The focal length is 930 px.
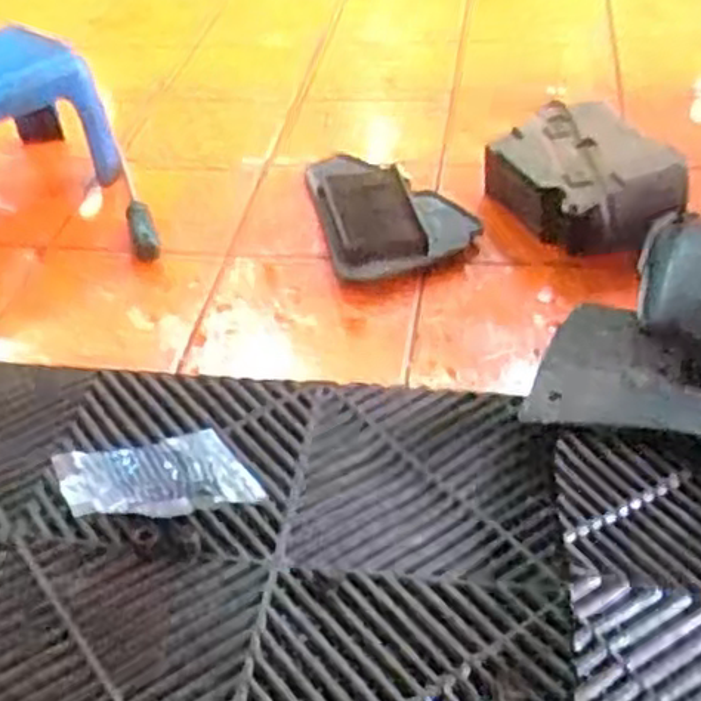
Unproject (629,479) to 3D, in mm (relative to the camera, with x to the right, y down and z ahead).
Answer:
(198, 94, 685)

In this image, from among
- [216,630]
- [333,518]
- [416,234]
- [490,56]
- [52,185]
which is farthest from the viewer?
[490,56]

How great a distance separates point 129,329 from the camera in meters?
0.89

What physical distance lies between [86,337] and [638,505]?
1.695 ft

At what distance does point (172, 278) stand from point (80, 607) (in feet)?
1.37

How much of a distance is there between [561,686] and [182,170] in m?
0.81

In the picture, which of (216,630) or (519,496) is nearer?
(216,630)

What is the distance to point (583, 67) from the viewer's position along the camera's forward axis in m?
1.49

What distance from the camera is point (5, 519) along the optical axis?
2.218 feet

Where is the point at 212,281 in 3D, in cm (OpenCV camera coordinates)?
(-14.1, -6.9, 94.9)

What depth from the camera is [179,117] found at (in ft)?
4.36

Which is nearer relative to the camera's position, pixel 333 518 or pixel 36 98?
pixel 333 518

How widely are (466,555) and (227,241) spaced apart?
20.59 inches

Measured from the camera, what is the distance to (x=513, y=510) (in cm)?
67.3

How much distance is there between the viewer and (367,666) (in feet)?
1.90

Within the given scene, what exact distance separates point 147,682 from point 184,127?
3.000 ft

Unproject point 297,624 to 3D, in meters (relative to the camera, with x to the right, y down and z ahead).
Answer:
(-0.034, 0.182, 0.603)

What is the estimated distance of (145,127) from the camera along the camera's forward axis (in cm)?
132.3

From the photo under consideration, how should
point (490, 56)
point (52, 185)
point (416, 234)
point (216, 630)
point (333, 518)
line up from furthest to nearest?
point (490, 56), point (52, 185), point (416, 234), point (333, 518), point (216, 630)

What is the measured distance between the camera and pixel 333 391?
0.78 metres

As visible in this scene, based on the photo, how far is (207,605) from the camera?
0.61m

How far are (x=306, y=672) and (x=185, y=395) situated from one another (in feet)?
0.98

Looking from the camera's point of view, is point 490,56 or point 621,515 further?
point 490,56
